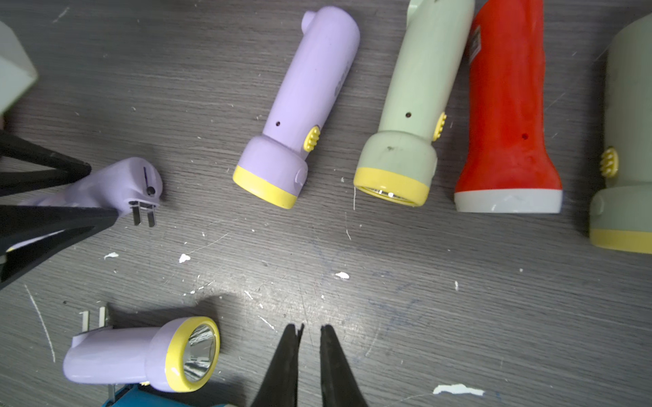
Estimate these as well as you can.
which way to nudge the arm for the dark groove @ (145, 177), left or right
Left
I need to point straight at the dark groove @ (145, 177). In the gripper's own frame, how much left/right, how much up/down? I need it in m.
Left by 0.132 meters, up by 0.027 meters
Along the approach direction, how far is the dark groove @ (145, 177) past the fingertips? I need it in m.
0.104 meters
